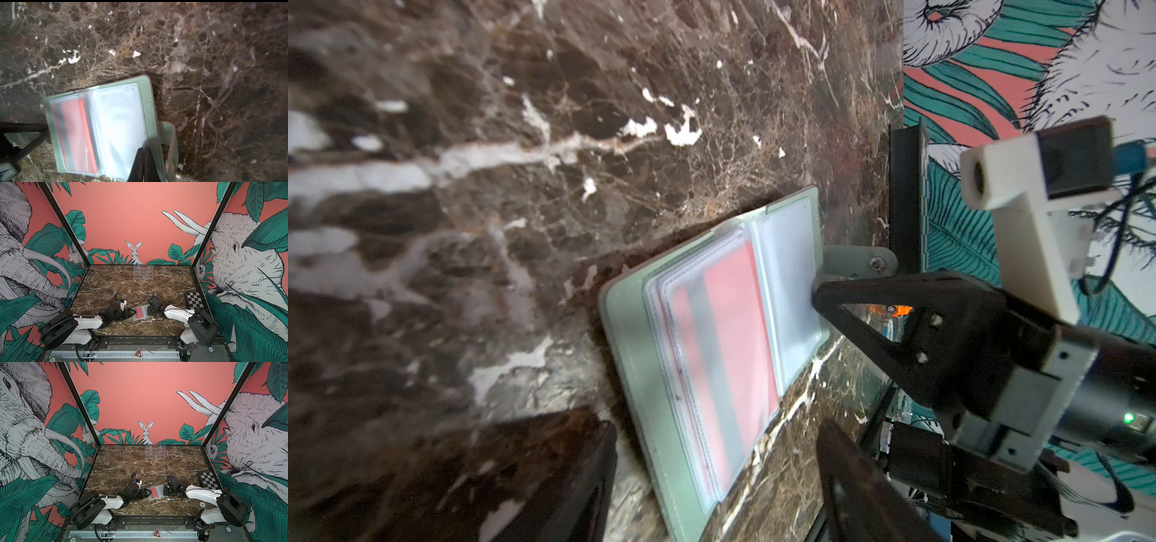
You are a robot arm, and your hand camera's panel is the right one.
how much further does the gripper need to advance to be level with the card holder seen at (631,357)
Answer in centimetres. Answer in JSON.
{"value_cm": 1.0}
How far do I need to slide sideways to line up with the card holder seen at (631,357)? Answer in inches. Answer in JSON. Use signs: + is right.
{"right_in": -1.0}
